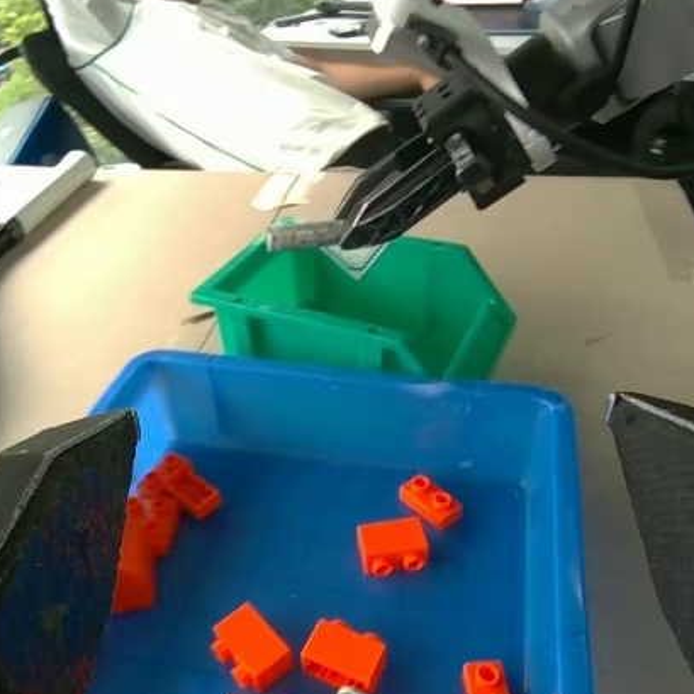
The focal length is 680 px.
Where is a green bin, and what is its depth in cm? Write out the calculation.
Position in the image: (425, 313)
Endpoints: (202, 283), (514, 317)
Size in pixels = √((514 - 202)² + (317 - 283)²) = 314 px
Actual size ≈ 18.9 cm
Depth = focal length × actual size / size in pixels = 680 × 18.9 / 314 = 40.9 cm
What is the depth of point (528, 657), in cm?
26.6
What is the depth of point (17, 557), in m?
0.064
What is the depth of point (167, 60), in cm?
96.9
